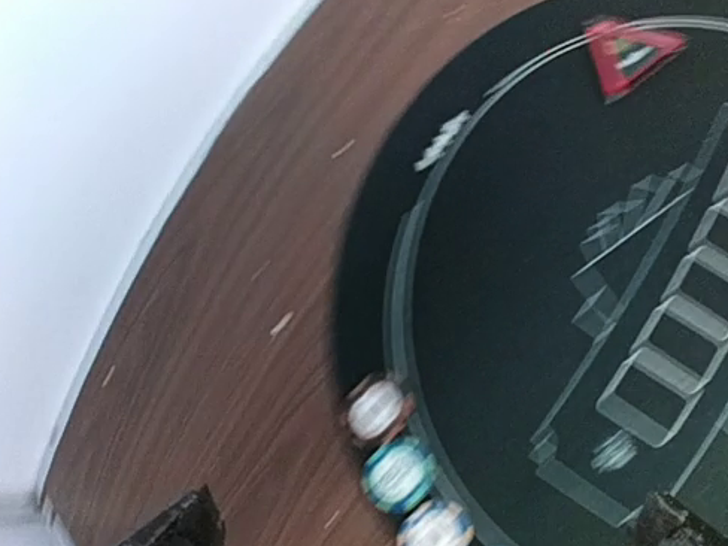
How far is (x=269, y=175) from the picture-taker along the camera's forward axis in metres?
0.404

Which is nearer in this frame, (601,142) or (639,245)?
(639,245)

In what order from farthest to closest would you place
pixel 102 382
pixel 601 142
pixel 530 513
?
1. pixel 102 382
2. pixel 601 142
3. pixel 530 513

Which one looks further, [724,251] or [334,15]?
[334,15]

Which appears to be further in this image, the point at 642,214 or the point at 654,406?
the point at 642,214

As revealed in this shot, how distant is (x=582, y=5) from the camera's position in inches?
12.29

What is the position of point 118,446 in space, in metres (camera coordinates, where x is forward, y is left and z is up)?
(0.421, 0.236, -0.162)

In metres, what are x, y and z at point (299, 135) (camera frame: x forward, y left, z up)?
(0.400, 0.054, 0.113)

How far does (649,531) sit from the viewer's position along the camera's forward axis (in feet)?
0.259

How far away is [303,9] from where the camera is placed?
0.442 metres

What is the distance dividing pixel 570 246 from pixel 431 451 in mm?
150

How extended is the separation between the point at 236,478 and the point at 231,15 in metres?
0.390

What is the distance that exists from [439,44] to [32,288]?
414mm

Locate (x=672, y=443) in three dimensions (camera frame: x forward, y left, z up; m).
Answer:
(0.230, -0.168, -0.096)

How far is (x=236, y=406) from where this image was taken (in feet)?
1.203

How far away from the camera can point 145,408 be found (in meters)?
0.413

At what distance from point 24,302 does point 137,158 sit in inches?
6.75

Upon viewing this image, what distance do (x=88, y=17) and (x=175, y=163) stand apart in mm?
166

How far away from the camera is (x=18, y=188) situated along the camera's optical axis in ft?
1.143

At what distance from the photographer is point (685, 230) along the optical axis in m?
0.252

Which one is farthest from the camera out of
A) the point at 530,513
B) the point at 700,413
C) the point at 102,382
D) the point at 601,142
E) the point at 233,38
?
the point at 102,382

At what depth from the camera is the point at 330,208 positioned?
368 mm

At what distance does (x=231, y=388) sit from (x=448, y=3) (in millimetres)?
351
